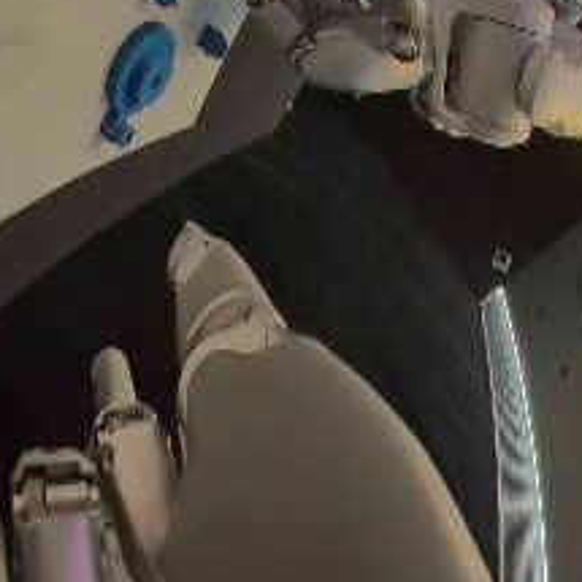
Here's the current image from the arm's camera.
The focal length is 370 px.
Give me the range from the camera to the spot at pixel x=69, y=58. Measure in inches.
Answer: The spot at pixel x=69, y=58 has a depth from the camera of 6.9 inches.
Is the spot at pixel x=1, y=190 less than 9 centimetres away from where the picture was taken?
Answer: No.
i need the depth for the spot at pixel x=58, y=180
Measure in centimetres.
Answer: The distance from the camera to the spot at pixel x=58, y=180 is 23.7 centimetres.
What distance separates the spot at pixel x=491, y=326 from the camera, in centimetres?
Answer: From where the picture was taken, the spot at pixel x=491, y=326 is about 236.7 centimetres away.
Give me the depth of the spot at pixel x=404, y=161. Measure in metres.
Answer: Measured from the camera, the spot at pixel x=404, y=161 is 2.498 metres away.
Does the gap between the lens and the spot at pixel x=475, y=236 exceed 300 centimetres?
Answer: No.
